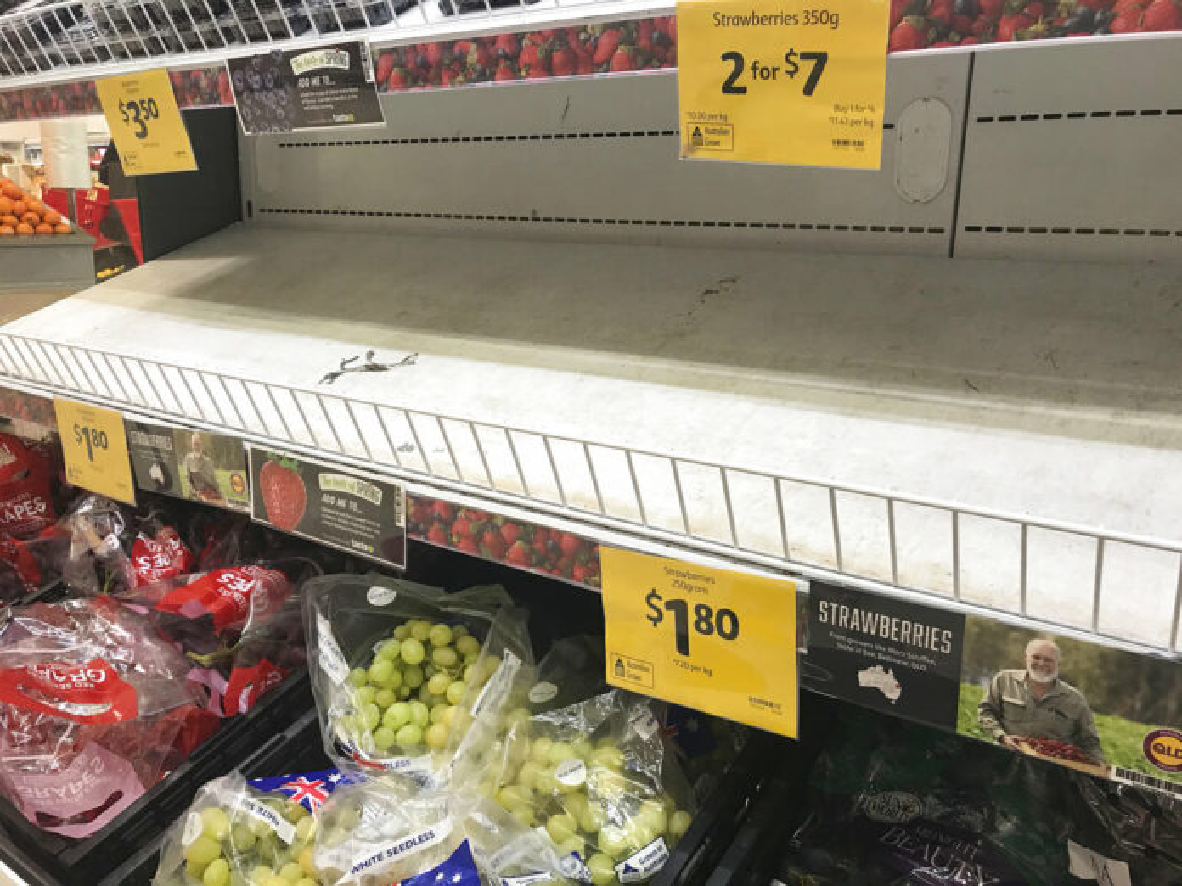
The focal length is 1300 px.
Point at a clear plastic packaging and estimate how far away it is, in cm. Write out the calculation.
Pixel: (408, 669)
Edge pixels: (313, 679), (530, 654)
Size in the image = sqrt((530 - 313)^2 + (679 - 654)^2) = 218 px
True size: about 18.6 cm
Distance = focal length * true size / size in the image = 1300 * 18.6 / 218 = 110.9 cm
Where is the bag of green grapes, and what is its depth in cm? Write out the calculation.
Pixel: (425, 839)
Edge pixels: (320, 829), (557, 856)
Size in the image = sqrt((557 - 320)^2 + (856 - 829)^2) = 239 px
True size: about 17.9 cm
Distance = focal length * true size / size in the image = 1300 * 17.9 / 239 = 97.4 cm
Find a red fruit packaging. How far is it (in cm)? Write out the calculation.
Pixel: (219, 601)
Edge pixels: (121, 601), (320, 571)
Size in the image = sqrt((320 - 121)^2 + (601 - 571)^2) = 201 px
True size: about 18.7 cm
Distance = focal length * true size / size in the image = 1300 * 18.7 / 201 = 120.9 cm
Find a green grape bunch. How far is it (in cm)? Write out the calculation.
Pixel: (588, 801)
Edge pixels: (508, 768), (678, 839)
Size in the image = sqrt((678 - 508)^2 + (839 - 768)^2) = 184 px
True size: about 13.8 cm
Distance = focal length * true size / size in the image = 1300 * 13.8 / 184 = 97.5 cm
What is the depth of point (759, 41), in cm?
75.4
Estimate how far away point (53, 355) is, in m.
1.195
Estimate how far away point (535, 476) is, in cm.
86.9
